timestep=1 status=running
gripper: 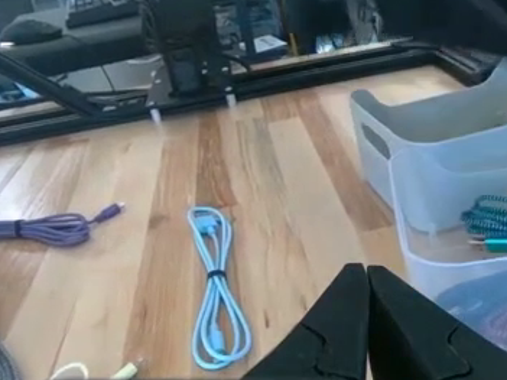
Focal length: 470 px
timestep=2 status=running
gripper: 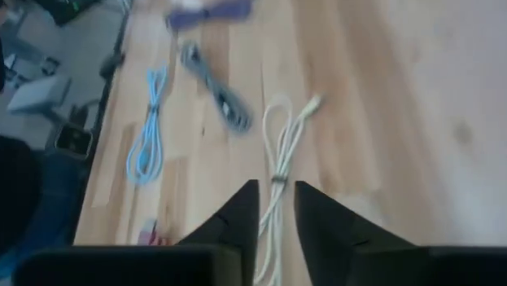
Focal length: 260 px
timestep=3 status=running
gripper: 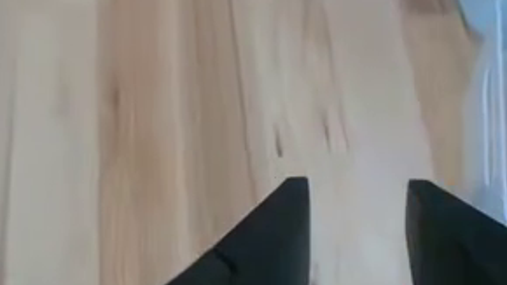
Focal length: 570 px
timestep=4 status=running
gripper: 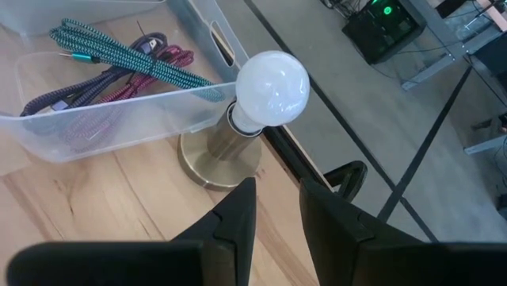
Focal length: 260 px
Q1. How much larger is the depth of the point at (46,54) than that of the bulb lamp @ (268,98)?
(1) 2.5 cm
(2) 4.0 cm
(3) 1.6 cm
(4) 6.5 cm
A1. (4) 6.5 cm

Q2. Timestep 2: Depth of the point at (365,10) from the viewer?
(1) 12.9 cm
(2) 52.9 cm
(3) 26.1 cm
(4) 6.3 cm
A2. (3) 26.1 cm

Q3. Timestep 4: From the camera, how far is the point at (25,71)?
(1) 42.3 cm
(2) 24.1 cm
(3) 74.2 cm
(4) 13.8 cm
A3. (2) 24.1 cm

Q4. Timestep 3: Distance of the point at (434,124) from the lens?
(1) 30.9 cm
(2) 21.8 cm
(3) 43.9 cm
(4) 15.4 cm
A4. (1) 30.9 cm

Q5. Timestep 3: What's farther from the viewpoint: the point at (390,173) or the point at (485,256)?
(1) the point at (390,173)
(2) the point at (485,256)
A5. (1) the point at (390,173)

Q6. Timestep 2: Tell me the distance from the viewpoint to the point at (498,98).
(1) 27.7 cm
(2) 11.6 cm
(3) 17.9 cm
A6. (3) 17.9 cm

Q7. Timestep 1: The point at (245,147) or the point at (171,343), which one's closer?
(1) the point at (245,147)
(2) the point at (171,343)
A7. (2) the point at (171,343)

